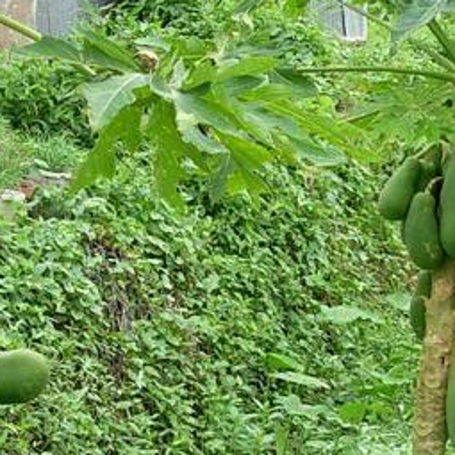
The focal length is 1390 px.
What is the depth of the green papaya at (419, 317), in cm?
330.7
